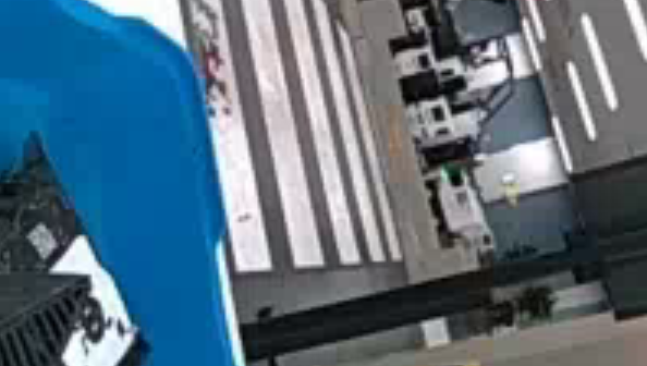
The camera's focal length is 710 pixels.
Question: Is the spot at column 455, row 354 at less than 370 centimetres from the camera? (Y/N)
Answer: Y.

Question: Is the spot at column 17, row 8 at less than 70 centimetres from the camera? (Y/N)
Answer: Y.

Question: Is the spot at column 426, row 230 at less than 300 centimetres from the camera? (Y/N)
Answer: N.

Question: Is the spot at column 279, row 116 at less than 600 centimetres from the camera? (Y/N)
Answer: Y.

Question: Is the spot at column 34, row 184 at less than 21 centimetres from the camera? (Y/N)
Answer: N.

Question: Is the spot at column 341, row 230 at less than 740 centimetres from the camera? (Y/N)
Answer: Y.

